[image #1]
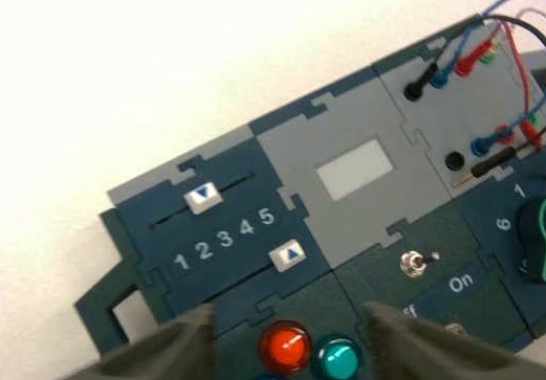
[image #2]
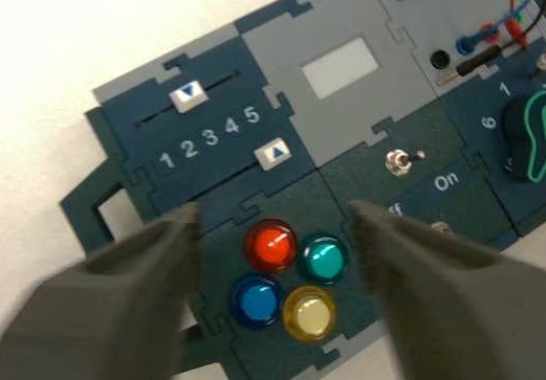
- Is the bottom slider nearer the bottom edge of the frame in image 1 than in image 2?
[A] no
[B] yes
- B
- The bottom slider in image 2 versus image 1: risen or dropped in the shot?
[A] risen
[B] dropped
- A
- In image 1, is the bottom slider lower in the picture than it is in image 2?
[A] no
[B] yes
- B
